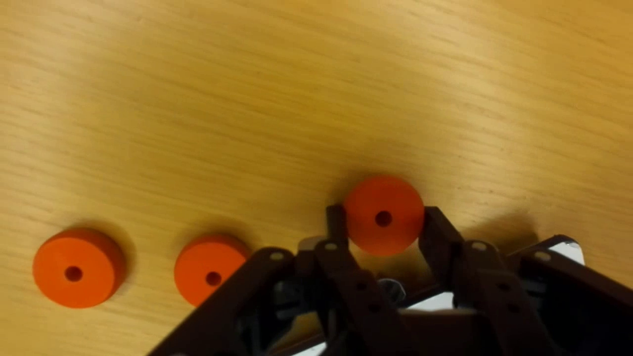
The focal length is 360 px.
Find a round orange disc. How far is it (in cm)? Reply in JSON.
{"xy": [211, 257], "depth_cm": 16.3}
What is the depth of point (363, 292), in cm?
9.5
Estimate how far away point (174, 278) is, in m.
0.165
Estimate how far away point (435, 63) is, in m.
0.160
